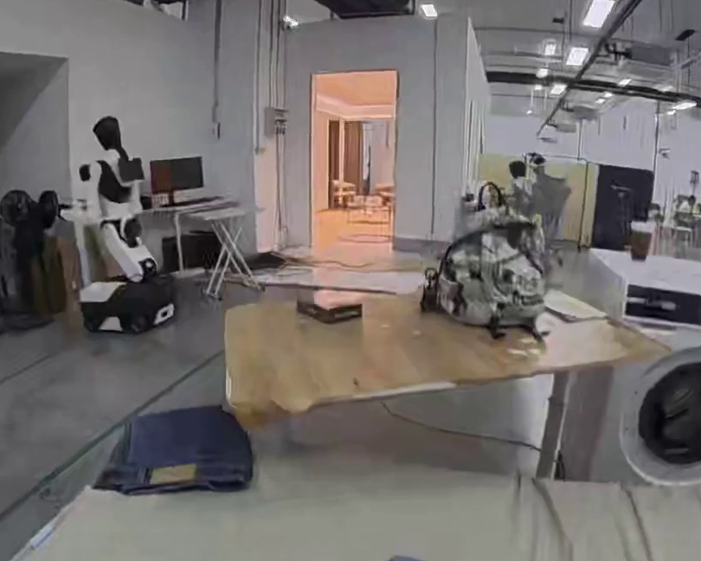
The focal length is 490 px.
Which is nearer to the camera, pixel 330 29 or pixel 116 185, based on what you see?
pixel 116 185

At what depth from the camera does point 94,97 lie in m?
4.399

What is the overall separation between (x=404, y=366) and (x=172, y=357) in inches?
95.27

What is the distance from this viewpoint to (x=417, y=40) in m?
5.827

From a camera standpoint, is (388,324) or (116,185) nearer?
(388,324)

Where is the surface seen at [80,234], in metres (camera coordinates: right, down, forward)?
(-2.613, -0.530, 4.401)

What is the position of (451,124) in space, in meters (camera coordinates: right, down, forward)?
(1.213, -1.982, 5.952)

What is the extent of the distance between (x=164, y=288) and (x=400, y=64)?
4172mm

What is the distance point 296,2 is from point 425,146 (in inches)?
108.08

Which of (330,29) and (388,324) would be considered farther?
(330,29)

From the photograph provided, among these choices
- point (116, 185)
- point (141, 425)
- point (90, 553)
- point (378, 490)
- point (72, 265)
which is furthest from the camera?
point (72, 265)

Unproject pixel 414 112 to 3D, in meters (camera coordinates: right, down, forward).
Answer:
(0.768, -2.125, 6.011)

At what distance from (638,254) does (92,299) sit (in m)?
3.412

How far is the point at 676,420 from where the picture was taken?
48.82 inches

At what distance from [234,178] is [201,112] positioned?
99.0 centimetres

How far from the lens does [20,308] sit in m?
4.010

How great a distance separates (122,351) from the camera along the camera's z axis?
3132mm

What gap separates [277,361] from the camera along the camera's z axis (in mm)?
949

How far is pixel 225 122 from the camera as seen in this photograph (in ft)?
19.236

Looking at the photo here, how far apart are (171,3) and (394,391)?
21.153 ft

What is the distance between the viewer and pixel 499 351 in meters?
0.992

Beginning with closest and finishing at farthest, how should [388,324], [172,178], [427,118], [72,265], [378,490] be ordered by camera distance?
[378,490], [388,324], [72,265], [172,178], [427,118]

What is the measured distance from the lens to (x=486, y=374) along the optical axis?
0.884m
